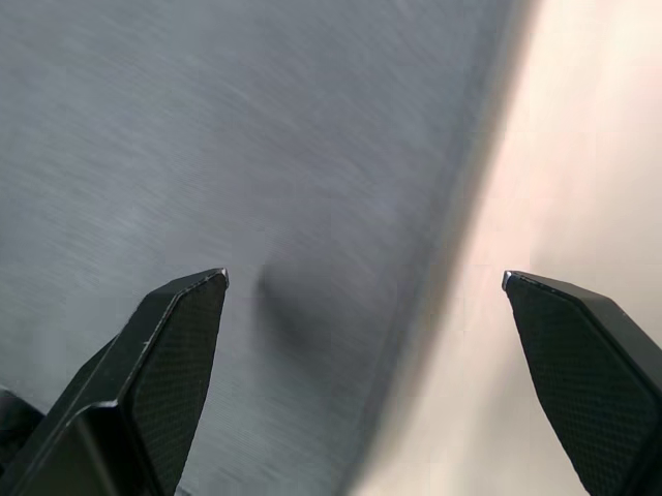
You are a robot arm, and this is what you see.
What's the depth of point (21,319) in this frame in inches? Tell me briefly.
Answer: Depth: 5.3 in.
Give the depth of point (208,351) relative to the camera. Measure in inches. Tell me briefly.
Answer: It's roughly 3.4 in from the lens.
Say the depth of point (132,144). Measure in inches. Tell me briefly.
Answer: Roughly 5.1 in from the viewpoint.
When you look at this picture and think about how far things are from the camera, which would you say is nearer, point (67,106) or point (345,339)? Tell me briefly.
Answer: Point (345,339) is closest.
